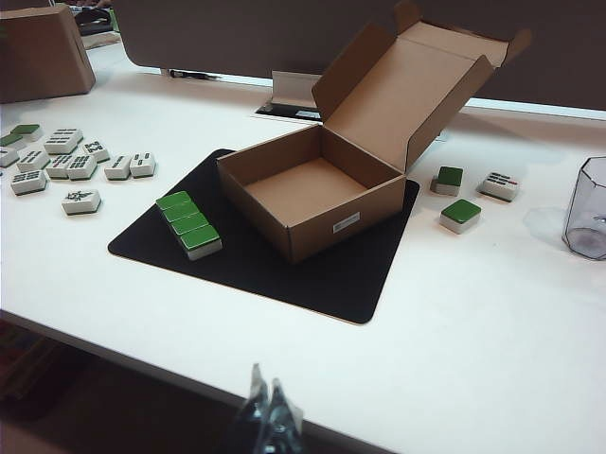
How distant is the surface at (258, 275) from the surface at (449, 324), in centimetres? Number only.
22.3
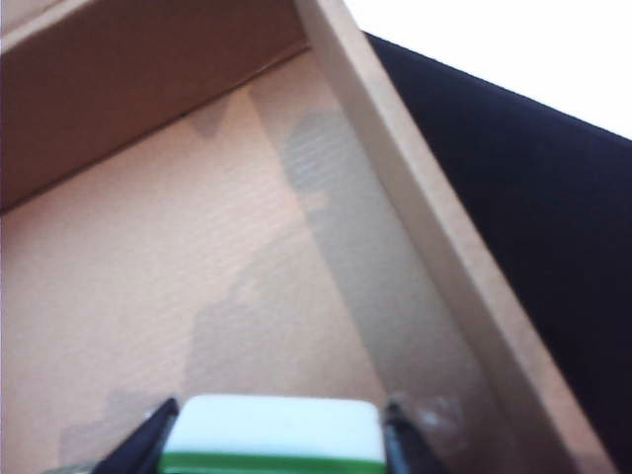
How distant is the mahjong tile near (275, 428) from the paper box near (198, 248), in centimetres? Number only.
8.6
